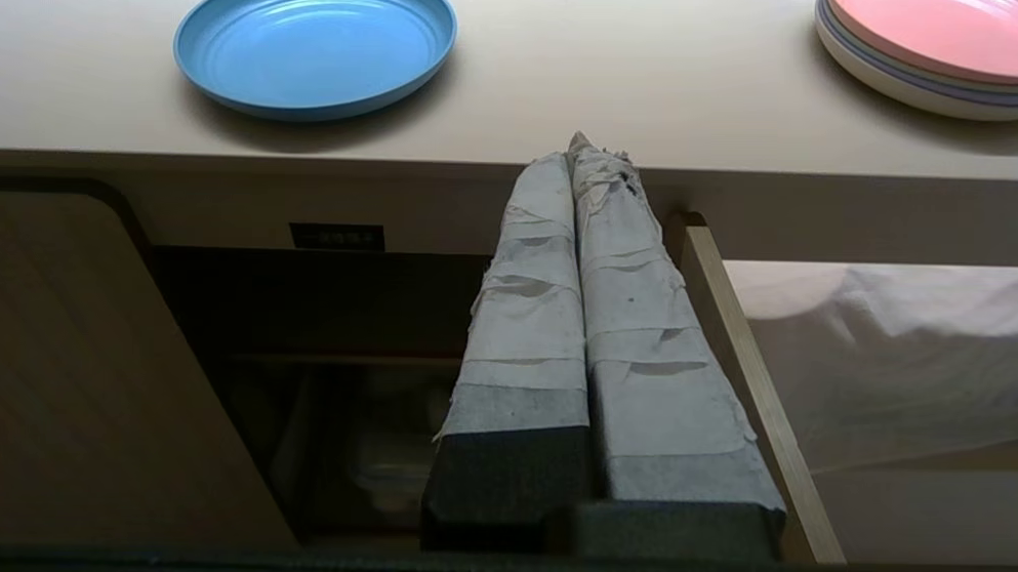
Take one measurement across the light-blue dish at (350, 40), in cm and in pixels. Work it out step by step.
Physical size ≈ 19.6 cm
Edge pixels: (176, 58), (456, 30)
Apparent size = √((456 - 176)² + (58 - 30)²) = 281 px
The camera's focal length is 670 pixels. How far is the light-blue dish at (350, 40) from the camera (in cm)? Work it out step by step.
Depth = focal length × physical size / apparent size = 670 × 19.6 / 281 = 46.7 cm
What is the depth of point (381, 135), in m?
0.43
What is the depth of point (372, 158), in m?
0.42
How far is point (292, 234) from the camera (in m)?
0.48
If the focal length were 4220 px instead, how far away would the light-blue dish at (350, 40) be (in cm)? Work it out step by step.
Depth = focal length × physical size / apparent size = 4220 × 19.6 / 281 = 294.3 cm
